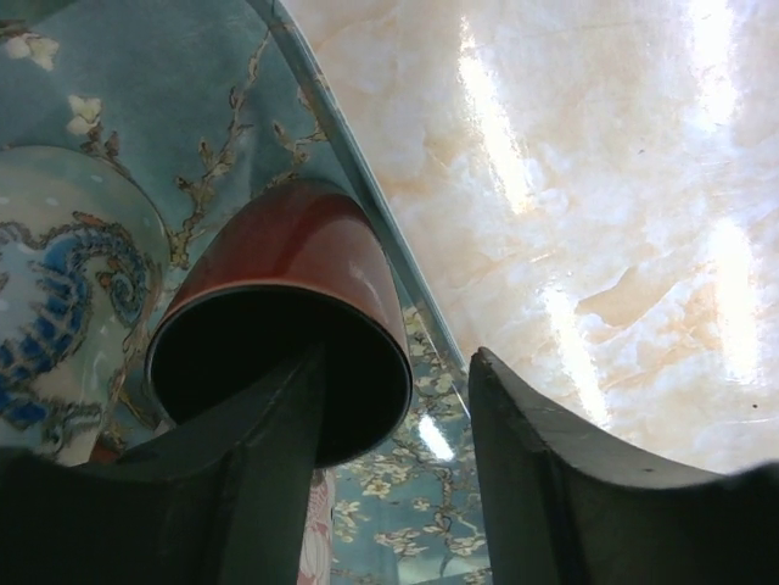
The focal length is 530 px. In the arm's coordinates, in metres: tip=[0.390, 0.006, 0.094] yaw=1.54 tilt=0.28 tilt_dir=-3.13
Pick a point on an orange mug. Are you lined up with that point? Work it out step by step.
Orange mug: pixel (287, 285)
Going straight down, the gripper lands at: (391, 361)
Gap right in the image ~ -0.022 m
Gap up in the image ~ 0.038 m
Image right, in the arm's axes = (cos(yaw), sin(yaw)) = (cos(1.54), sin(1.54)) = (0.031, 1.000)
Image up, in the arm's axes = (-sin(yaw), cos(yaw)) = (-1.000, 0.031)
Move = gap right * image right + gap up * image up = -0.022 * (0.031, 1.000) + 0.038 * (-1.000, 0.031) = (-0.039, -0.021) m
Goal = tip + move = (0.390, 0.006) + (-0.039, -0.021) = (0.351, -0.015) m
Length of the move = sqrt((-0.039)**2 + (-0.021)**2) = 0.044 m
Lined up (within 0.02 m)? 0.044 >= 0.02, so no
